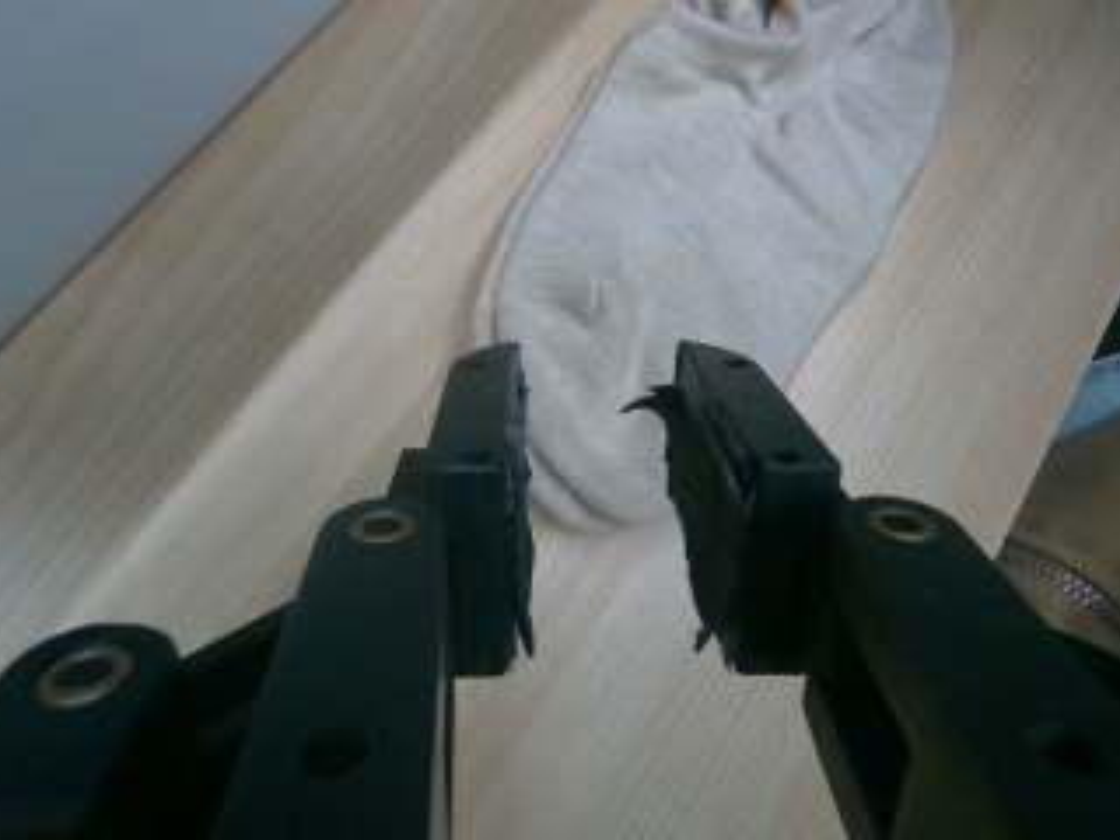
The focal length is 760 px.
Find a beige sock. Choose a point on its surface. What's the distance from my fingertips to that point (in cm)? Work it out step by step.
Where the fingertips would meet: pixel (579, 387), depth: about 10.8 cm
Beige sock: pixel (708, 201), depth: about 20.1 cm
Forward = object depth - fingertip depth = 20.1 - 10.8 = 9.3 cm
Right of the fingertips: about 3.8 cm
Down from the fingertips: about -5.3 cm
Distance = sqrt(forward^2 + right^2 + down^2) = sqrt(9.3^2 + 3.8^2 + (-5.3)^2) = 11.4 cm
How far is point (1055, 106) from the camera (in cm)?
23.5
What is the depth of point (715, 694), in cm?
17.7
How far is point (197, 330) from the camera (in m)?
0.166
